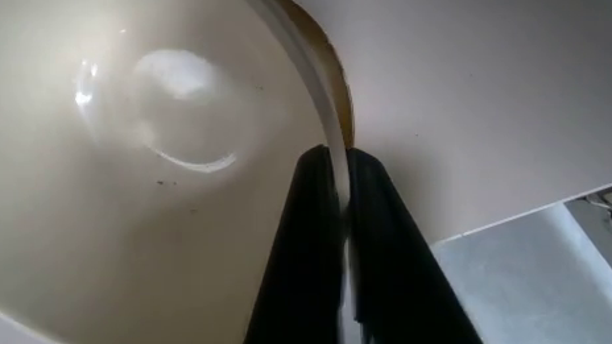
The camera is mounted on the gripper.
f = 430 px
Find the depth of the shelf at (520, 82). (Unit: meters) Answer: 0.16 m
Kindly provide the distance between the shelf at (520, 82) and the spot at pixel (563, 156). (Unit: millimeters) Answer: 32 mm
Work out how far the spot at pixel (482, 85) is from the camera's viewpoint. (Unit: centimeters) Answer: 17 cm
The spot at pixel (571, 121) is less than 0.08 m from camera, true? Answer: nope
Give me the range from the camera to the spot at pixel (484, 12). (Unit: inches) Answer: 7 in
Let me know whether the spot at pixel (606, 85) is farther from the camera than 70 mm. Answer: yep
